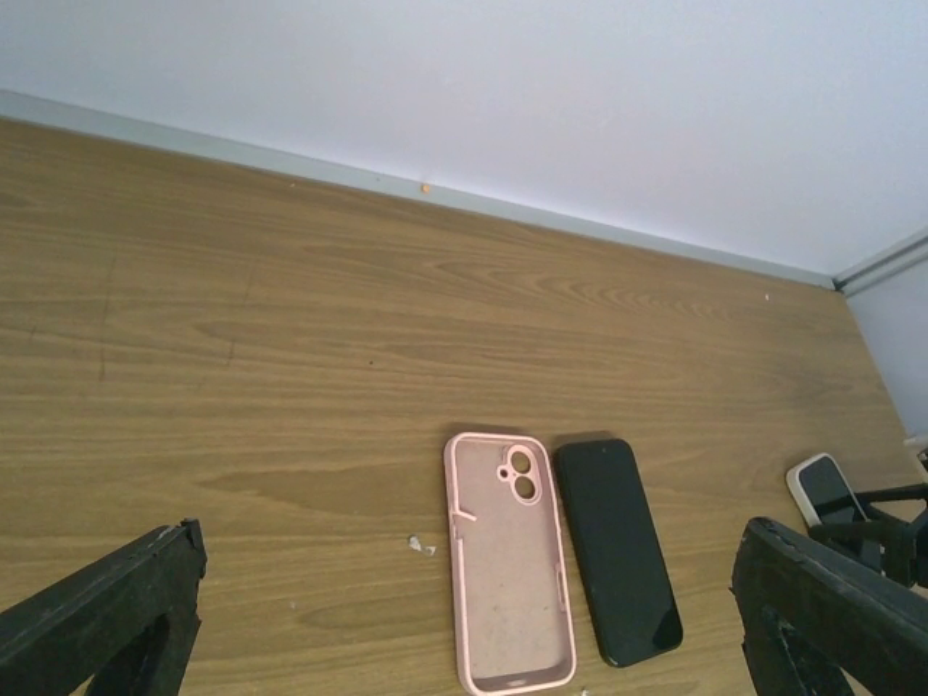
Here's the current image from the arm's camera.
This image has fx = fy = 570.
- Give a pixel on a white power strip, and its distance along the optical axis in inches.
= no white power strip visible
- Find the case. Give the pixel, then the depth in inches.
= [508, 558], 14.0 in
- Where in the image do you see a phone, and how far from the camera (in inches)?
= [616, 548], 15.4 in
